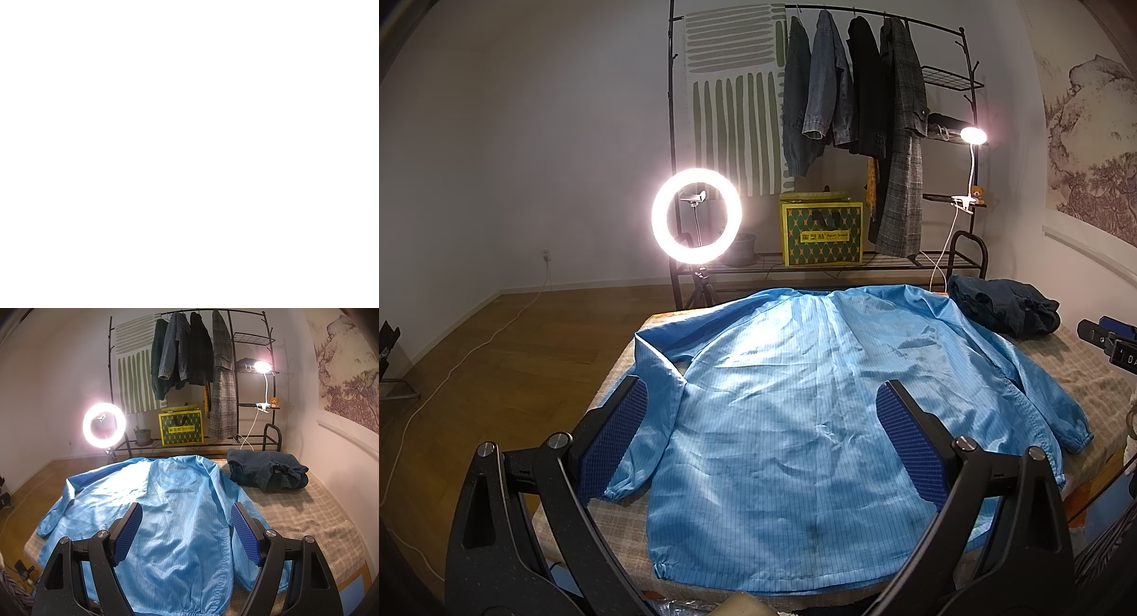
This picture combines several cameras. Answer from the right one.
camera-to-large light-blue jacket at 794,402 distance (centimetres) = 42.1
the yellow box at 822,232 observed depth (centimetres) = 112.0
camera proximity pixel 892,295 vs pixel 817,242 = pixel 892,295
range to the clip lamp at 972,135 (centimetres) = 73.2
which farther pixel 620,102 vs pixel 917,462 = pixel 620,102
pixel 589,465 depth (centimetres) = 6.3
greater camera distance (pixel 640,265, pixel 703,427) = pixel 640,265
